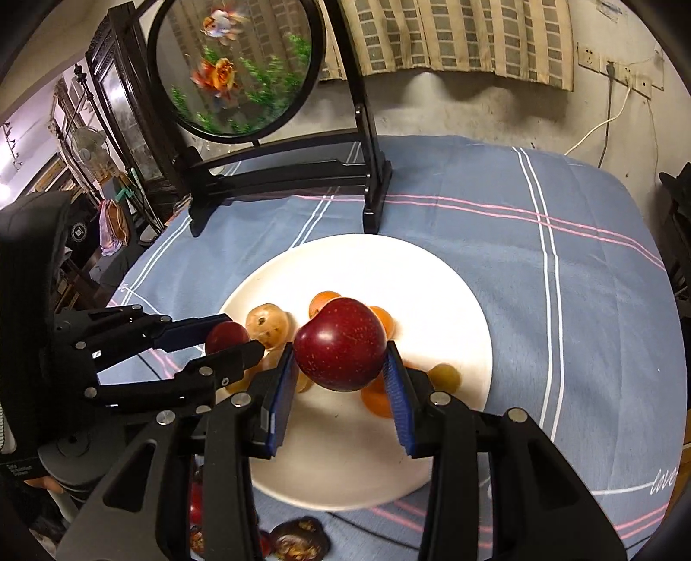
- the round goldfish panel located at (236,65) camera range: 240 millimetres
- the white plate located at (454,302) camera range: 213 millimetres
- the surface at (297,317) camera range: 265 millimetres
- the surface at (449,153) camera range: 375 millimetres
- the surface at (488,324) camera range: 205 millimetres
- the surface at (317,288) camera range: 278 millimetres
